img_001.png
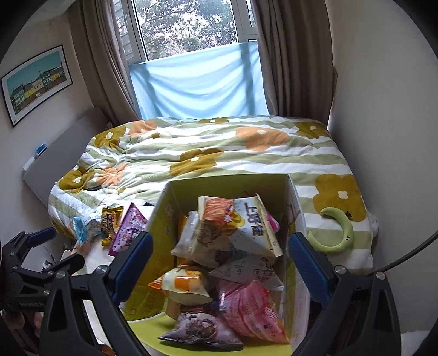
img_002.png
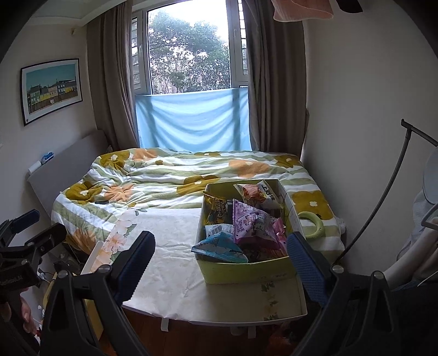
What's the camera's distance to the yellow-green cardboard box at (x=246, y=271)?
0.331 m
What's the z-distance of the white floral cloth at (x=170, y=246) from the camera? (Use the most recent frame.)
0.504 m
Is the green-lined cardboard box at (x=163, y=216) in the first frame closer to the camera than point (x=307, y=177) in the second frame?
yep
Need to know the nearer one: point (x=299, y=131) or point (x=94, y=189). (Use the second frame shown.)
point (x=94, y=189)
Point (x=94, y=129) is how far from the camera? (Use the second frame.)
1.424 m
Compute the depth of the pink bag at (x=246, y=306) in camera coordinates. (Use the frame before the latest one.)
0.161 m
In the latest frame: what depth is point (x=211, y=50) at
1.273 m
